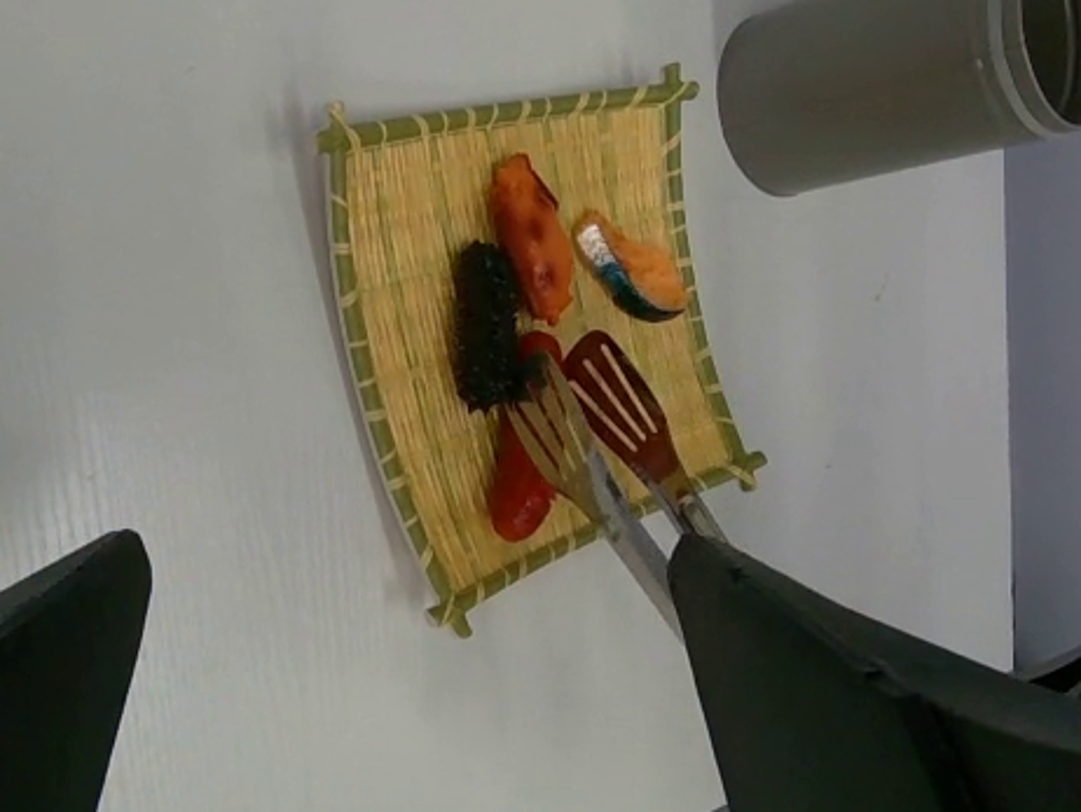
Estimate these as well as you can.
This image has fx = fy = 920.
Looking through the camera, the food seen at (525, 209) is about 405 millimeters away.
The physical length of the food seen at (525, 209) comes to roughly 74 millimeters.
